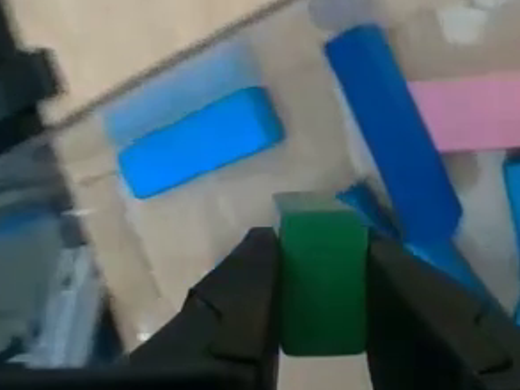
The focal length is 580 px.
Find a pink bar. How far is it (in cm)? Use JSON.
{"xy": [506, 110], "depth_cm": 18.3}
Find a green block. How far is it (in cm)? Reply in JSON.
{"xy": [325, 238], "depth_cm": 9.3}
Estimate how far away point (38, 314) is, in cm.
28.0
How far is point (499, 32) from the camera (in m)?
0.196
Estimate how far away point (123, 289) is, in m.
0.302
